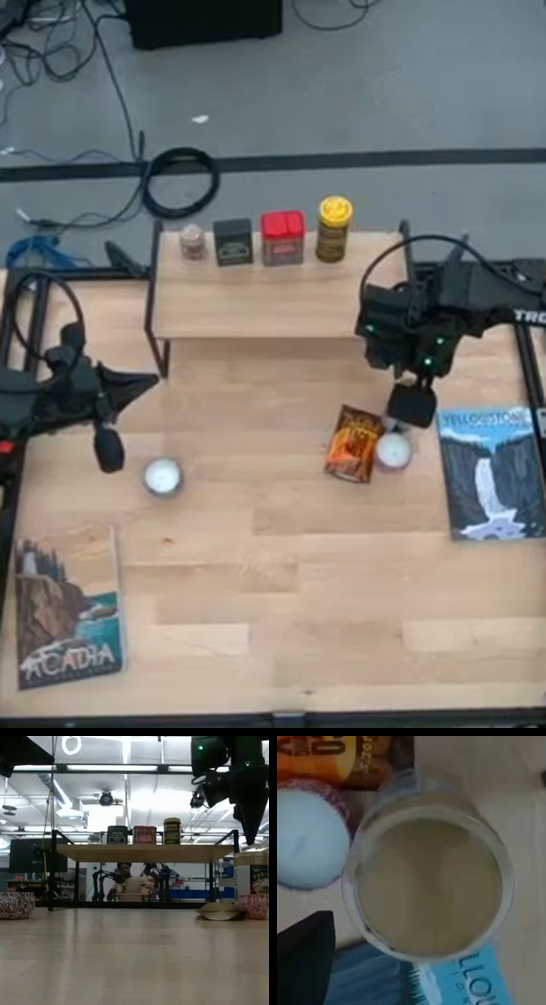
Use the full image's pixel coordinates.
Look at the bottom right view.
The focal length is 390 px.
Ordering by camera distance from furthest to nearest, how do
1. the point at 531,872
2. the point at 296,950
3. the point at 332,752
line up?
the point at 531,872 > the point at 332,752 > the point at 296,950

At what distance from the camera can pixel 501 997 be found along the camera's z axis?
273 millimetres

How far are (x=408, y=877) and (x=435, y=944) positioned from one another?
2.7 centimetres

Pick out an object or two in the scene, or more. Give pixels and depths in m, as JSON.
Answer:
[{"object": "white round disc", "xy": [299, 834], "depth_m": 0.206}, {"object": "tan cylindrical jar", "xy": [430, 883], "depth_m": 0.133}]

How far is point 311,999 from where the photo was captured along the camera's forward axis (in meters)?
0.087

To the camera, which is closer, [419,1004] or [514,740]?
[514,740]

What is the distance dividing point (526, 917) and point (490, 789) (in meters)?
0.090

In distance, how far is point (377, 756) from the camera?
0.220m

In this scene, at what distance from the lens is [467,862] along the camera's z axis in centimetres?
13.0

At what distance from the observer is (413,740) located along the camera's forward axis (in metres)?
0.219

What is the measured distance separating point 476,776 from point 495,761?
0.013 metres

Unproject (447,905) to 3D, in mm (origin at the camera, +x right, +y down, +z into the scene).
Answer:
(12, 12, 136)

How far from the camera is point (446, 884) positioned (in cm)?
13.3

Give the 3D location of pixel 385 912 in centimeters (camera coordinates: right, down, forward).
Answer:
(-0.9, 1.5, 13.6)

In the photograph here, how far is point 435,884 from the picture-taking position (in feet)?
0.437

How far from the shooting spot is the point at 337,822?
0.203 m

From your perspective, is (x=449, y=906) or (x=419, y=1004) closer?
(x=449, y=906)

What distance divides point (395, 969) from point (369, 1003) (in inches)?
1.34
